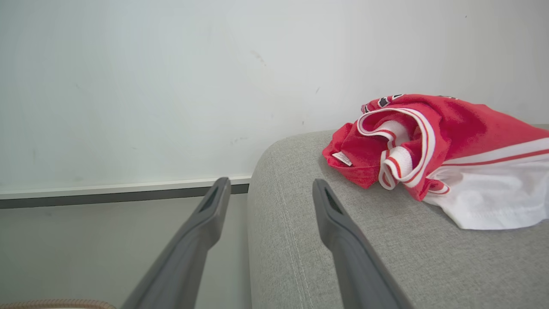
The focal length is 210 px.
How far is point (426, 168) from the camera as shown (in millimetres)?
166

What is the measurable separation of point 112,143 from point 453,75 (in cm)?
97.3

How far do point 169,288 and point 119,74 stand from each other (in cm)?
57.8

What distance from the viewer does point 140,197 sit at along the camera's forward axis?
0.667m

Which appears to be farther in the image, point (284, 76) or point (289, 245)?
point (284, 76)

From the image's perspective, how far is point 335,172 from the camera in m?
0.257

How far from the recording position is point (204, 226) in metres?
0.080

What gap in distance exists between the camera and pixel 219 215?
3.48 inches

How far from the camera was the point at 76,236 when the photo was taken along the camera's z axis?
0.559 metres

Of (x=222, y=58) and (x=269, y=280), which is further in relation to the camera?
(x=222, y=58)

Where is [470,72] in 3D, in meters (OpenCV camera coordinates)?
(0.575, -0.287, 0.567)

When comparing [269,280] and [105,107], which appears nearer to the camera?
[269,280]

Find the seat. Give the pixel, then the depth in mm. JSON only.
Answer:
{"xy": [300, 240], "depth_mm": 203}

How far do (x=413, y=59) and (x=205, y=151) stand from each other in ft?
2.036

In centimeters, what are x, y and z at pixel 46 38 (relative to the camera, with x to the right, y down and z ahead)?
(-47.2, -27.9, 40.4)

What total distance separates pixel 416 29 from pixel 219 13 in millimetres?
471

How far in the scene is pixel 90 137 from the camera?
53.7 centimetres

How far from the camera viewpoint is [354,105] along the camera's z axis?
58.8cm
